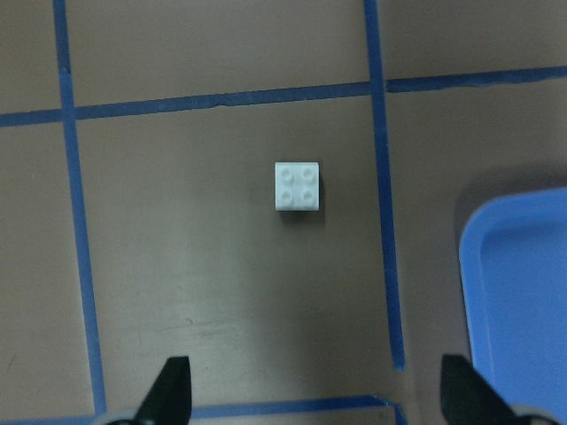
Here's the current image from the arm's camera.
Give the lateral move that would center the gripper on the blue tray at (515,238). No need to be exact.

16 centimeters right, roughly.

Please tell me the depth of the blue tray as seen from the camera. No need to be exact.

It's about 31 centimeters away.

which way in the cam pic up or down so the jaws face the blue tray

Move up in the image.

